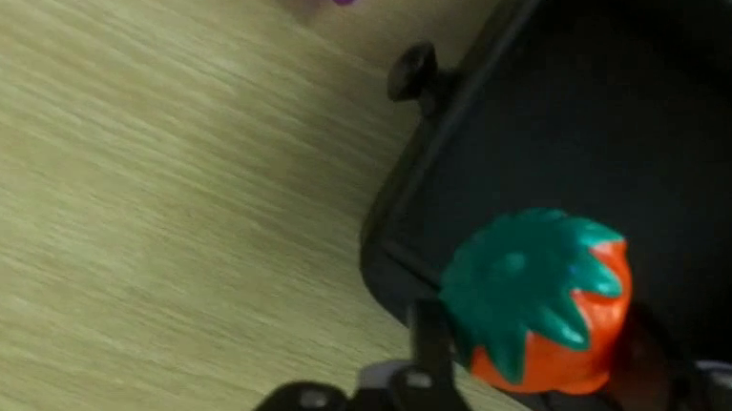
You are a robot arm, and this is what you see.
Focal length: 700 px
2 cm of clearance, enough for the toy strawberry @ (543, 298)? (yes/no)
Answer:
No.
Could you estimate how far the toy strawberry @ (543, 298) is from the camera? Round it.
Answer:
The depth is 15 cm.
